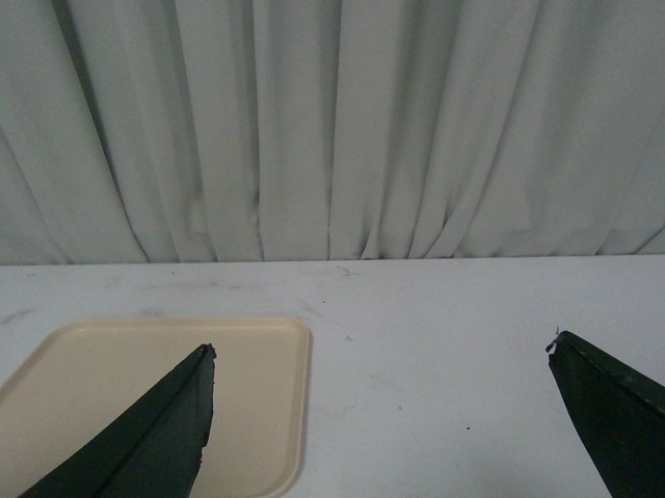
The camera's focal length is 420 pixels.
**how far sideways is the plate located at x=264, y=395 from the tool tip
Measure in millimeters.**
left 77 millimeters

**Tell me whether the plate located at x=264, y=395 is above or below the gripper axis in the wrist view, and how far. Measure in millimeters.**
down 258 millimeters

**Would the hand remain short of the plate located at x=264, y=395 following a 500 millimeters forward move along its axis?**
nope

